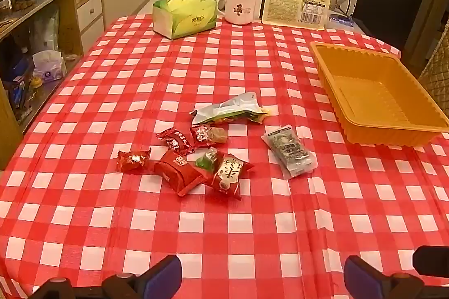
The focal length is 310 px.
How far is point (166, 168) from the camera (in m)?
0.37
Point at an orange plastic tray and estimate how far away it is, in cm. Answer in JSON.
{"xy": [381, 104], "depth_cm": 58.1}
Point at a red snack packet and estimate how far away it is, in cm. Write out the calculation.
Position in the image: (183, 176)
Opposite edges: (162, 156), (193, 188)
Size in pixels = √((193 − 162)² + (188 − 156)²) = 45 px
Physical size ≈ 5.7 cm
Depth = focal length × physical size ÷ size in pixels = 310 × 5.7 ÷ 45 = 39.3 cm
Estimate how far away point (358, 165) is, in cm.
45.1
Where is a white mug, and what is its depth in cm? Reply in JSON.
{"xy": [238, 10], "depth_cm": 71.7}
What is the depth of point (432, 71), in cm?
103.1
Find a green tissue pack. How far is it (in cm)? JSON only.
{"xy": [188, 14], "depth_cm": 62.5}
